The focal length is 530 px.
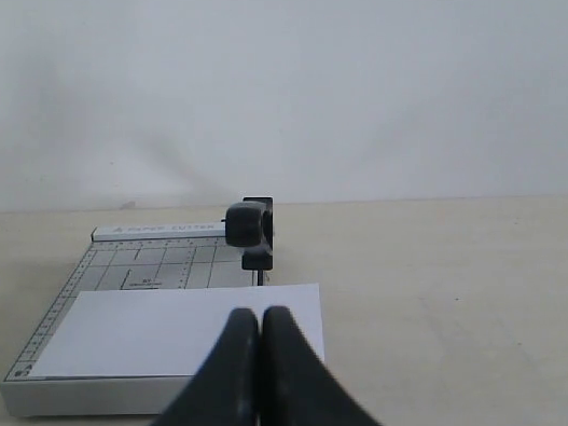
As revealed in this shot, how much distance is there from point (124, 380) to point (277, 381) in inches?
12.48

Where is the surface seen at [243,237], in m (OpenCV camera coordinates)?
(-0.020, 0.012, 0.256)

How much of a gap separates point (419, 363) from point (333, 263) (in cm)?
16.0

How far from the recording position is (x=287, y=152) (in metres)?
0.668

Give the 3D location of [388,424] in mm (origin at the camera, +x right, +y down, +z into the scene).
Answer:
(72, 145, 374)

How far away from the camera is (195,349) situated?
392mm

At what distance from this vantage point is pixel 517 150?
660 mm

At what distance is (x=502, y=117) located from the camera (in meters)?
0.641

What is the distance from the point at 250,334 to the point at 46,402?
0.340 m

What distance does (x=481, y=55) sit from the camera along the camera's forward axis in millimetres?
609

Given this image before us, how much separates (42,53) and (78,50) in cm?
4.4

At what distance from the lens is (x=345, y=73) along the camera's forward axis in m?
0.621

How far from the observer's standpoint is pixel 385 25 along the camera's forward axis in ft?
1.954

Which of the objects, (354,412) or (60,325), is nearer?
(354,412)

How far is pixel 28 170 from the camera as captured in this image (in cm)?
68.8

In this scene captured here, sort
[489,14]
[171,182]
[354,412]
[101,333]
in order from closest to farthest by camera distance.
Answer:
1. [354,412]
2. [101,333]
3. [489,14]
4. [171,182]

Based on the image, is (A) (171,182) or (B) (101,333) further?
(A) (171,182)

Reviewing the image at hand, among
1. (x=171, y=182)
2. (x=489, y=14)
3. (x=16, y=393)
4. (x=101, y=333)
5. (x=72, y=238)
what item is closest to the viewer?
(x=16, y=393)

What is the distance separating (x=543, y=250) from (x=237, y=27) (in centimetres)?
40.8

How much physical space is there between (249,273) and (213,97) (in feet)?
0.834

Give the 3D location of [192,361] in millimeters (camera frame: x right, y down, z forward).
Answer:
(-66, 106, 381)

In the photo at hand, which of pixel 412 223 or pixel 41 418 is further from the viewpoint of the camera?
pixel 412 223

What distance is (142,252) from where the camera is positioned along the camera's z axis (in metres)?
0.524
